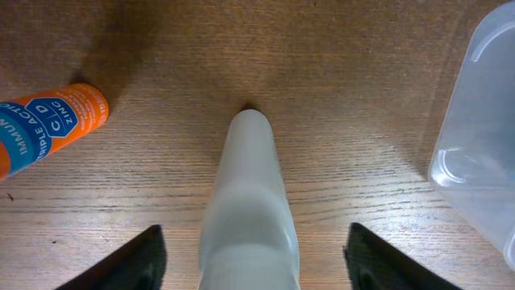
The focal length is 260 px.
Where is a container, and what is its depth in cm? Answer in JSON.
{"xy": [49, 118], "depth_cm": 11.4}
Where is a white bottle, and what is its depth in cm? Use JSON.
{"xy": [249, 246], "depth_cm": 7.3}
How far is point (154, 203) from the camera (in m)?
0.185
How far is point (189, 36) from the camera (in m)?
0.145
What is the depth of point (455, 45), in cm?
14.7
